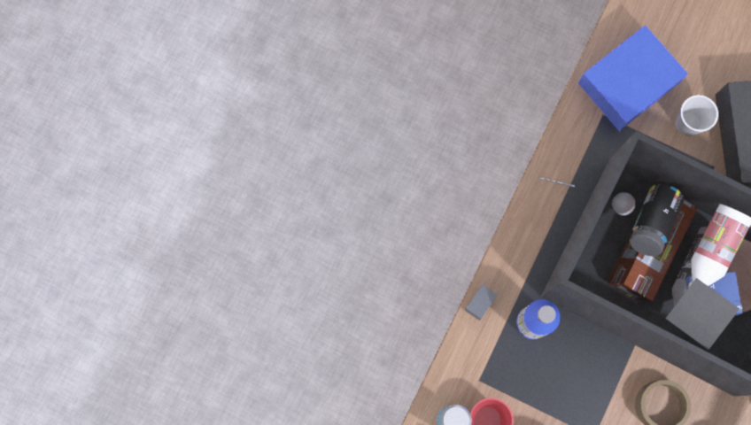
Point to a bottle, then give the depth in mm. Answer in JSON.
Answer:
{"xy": [719, 244], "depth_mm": 1981}

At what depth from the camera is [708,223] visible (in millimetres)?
2180

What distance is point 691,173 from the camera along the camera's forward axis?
2015 millimetres

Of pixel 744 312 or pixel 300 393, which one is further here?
pixel 300 393

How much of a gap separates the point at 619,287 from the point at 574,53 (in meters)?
1.136

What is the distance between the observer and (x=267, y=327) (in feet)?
9.721

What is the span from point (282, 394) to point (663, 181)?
123.1 cm

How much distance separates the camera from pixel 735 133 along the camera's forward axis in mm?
2131

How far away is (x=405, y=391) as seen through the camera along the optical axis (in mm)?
2935

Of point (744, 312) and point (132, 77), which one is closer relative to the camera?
point (744, 312)

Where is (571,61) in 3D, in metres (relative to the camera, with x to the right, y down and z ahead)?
(0.531, -0.409, 3.095)

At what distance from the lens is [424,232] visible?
3.009m

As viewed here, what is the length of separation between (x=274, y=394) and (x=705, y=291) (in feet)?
4.260

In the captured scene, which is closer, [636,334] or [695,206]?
[636,334]

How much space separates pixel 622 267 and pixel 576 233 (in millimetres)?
107

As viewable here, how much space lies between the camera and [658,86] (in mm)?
2165

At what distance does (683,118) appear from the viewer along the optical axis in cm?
214.0

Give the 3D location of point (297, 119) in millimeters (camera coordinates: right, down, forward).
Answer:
(-210, -250, 3062)
